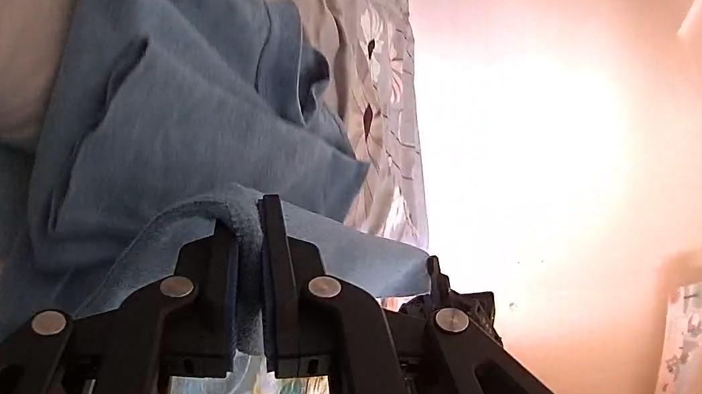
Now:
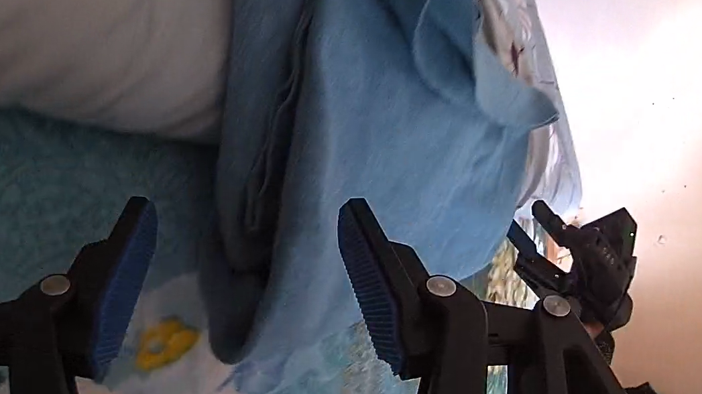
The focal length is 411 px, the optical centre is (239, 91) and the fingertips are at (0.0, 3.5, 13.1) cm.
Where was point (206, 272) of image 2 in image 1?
[14, 261]
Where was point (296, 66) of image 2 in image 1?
[108, 103]
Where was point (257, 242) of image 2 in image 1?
[57, 244]
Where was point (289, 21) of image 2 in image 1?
[108, 64]
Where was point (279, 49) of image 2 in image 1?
[94, 86]
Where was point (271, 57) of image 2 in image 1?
[86, 92]
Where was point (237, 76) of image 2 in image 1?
[56, 101]
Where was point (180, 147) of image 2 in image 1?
[7, 150]
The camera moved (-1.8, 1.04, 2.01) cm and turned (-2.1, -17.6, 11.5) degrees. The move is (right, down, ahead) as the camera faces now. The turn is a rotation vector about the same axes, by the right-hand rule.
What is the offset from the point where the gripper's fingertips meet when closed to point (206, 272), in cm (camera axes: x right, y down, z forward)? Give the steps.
Same point in image 1: (14, 261)
Lens distortion: too large to triangulate
Depth by eye ≈ 15.3 cm
Right of the camera ≈ -1.4 cm
Down from the camera ≈ 7.3 cm
Offset = (right, down, depth) - fingertips = (-1.4, 7.3, 15.3) - (0.0, 3.5, 13.1) = (-1.4, 3.8, 2.2) cm
Between the fingers? no
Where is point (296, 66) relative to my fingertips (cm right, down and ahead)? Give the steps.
Same point in image 1: (108, 103)
Lens distortion: too large to triangulate
Depth by eye ≈ 13.3 cm
Right of the camera = (x - centre x) * depth / focal length = (296 - 239) * 13.3 / 411 = 1.8 cm
Down from the camera = (y - centre y) * depth / focal length = (66 - 91) * 13.3 / 411 = -0.8 cm
Offset = (right, down, depth) - fingertips = (1.8, -0.8, 13.3) - (0.0, 3.5, 13.1) = (1.8, -4.3, 0.2) cm
Between the fingers? no
